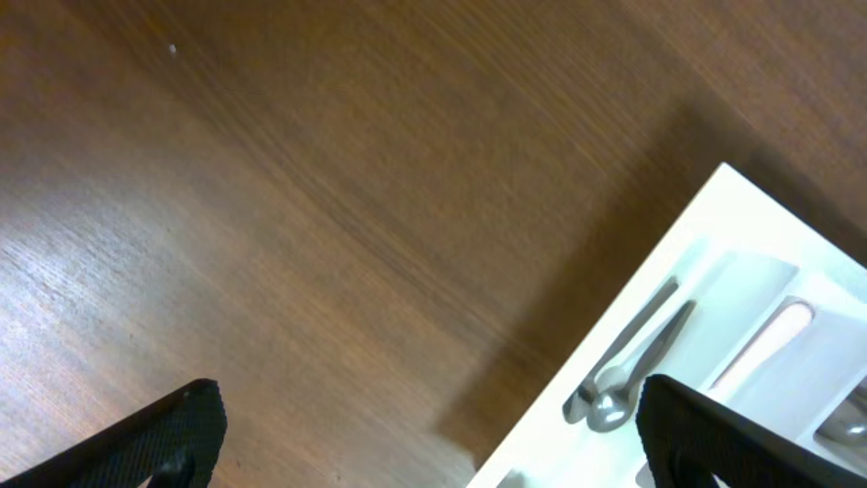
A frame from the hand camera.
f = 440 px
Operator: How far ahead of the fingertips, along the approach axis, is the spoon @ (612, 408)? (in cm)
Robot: 19.1
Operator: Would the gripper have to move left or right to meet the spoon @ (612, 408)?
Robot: right
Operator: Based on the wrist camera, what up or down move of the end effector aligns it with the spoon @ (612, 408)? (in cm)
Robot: down by 20.3
